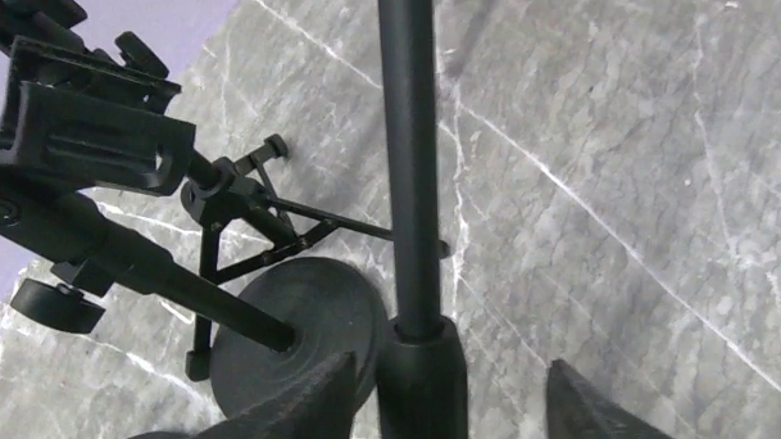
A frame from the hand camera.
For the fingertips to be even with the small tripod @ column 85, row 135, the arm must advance 0.058 m.
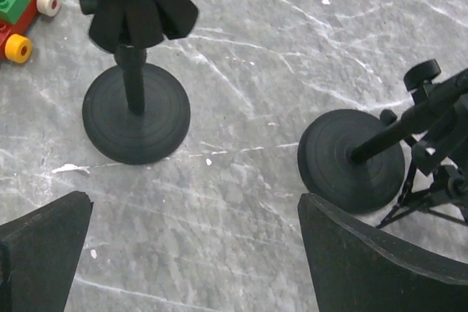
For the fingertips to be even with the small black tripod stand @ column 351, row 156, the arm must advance 0.163 m.
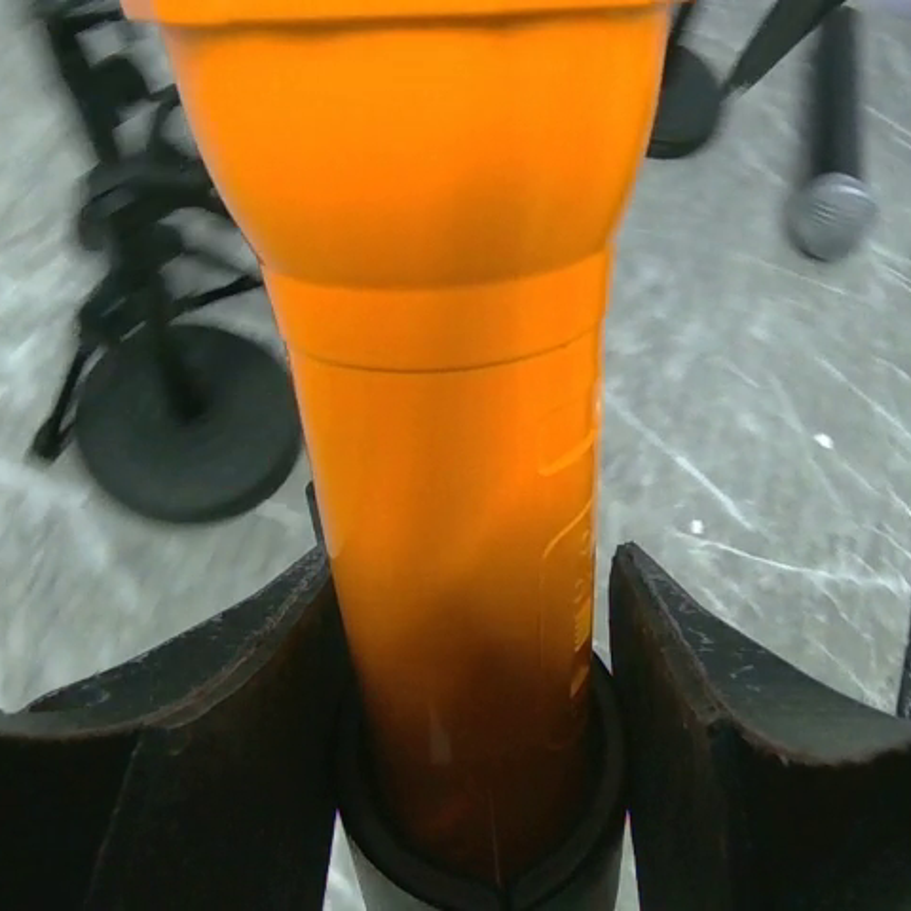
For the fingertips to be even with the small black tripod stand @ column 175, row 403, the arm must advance 0.192 m.
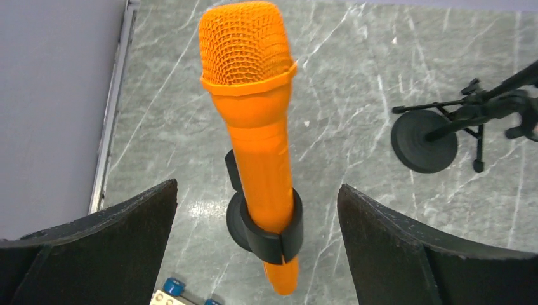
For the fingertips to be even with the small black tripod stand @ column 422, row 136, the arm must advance 0.240 m.
